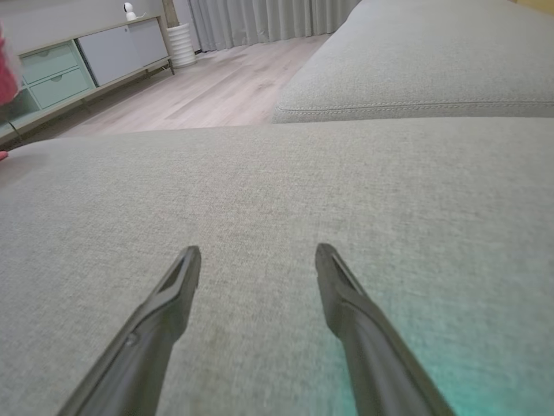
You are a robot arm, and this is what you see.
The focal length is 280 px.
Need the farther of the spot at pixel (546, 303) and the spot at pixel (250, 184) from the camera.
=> The spot at pixel (250, 184).
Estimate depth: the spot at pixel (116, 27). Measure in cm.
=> About 212.8 cm.
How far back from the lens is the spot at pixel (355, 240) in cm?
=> About 13.3 cm.
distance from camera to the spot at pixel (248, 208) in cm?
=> About 16.3 cm.
